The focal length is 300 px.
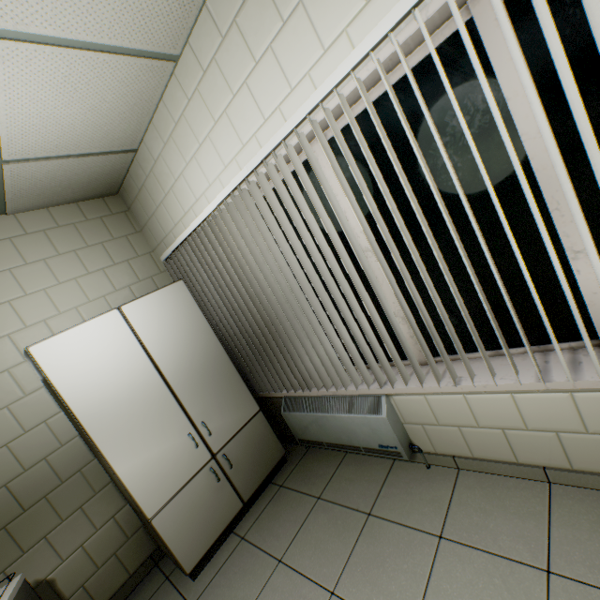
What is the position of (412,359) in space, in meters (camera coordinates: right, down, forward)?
(0.68, 0.36, 1.83)

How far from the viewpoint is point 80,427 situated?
7.02ft

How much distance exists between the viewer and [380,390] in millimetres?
2070

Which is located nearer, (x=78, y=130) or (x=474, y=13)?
(x=474, y=13)

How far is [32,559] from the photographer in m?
2.21

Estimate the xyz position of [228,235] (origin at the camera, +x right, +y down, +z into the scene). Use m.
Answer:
(-0.56, -0.51, 2.36)

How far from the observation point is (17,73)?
5.02ft

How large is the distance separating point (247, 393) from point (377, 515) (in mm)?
1479

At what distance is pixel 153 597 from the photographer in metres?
2.36

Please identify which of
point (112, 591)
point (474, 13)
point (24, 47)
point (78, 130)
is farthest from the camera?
point (112, 591)

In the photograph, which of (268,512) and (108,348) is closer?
(108,348)

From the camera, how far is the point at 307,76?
155 centimetres

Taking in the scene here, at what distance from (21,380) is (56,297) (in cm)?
72

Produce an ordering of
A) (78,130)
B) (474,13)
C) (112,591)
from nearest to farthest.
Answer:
1. (474,13)
2. (78,130)
3. (112,591)

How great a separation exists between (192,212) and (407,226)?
182cm

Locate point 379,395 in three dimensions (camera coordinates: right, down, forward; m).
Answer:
(0.58, 0.70, 2.21)

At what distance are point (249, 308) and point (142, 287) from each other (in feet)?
4.63

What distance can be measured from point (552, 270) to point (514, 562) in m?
1.44

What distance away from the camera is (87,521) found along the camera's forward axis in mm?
2459

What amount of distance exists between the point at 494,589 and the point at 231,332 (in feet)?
8.02

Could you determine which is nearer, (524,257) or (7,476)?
(524,257)

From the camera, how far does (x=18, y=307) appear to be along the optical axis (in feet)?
8.20

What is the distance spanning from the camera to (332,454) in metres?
2.85
